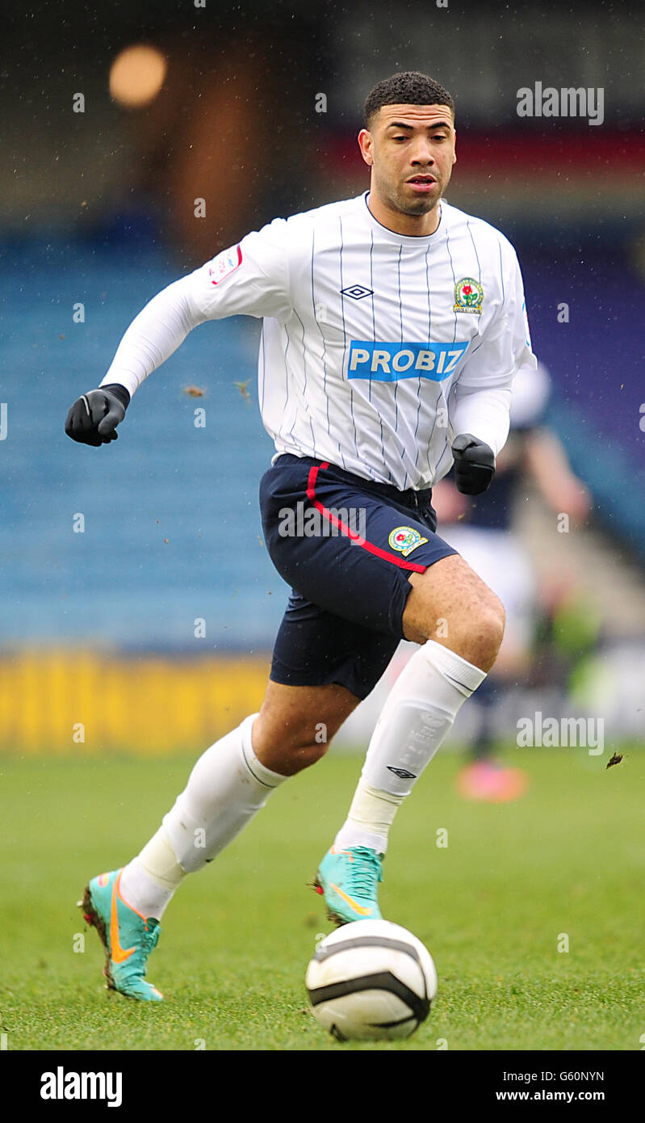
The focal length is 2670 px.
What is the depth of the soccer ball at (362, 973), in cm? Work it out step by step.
Opposite edges: (304, 980), (437, 980)
Physical span ≈ 23.3 cm
Span in pixels = 437 - 304 = 133 px
Distance from the camera = focal length · physical span / span in pixels = 2670 · 23.3 / 133 = 467.8 cm
